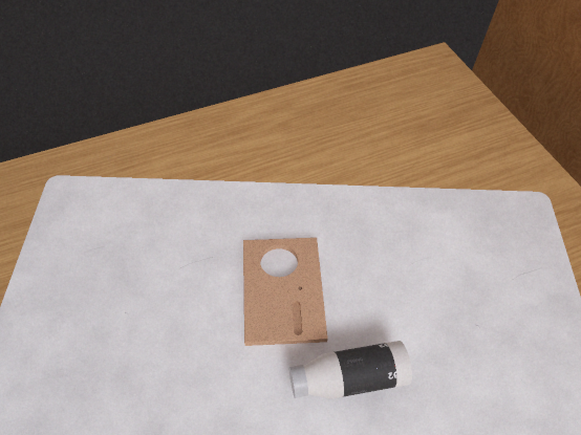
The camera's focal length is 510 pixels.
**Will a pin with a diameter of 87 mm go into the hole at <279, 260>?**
no

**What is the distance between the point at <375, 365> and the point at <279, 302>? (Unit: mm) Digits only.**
128

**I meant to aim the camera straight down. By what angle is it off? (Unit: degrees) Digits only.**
37

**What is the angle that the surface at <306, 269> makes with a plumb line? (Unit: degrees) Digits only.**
90

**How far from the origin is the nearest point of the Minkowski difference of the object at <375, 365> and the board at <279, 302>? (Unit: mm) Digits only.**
23

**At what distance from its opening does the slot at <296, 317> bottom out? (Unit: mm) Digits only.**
6

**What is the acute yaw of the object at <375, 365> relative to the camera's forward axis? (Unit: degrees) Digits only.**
77

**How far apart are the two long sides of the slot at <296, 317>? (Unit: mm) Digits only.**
9

